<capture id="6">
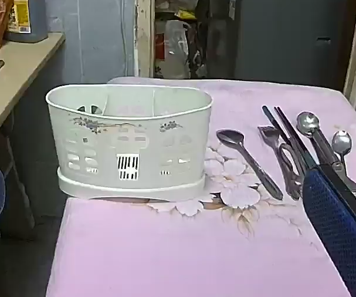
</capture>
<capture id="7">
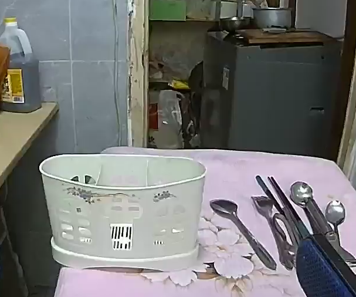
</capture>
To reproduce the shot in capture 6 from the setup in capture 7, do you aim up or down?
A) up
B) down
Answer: B)
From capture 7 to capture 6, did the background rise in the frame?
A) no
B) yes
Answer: B)
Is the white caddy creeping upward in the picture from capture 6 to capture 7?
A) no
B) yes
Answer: A)
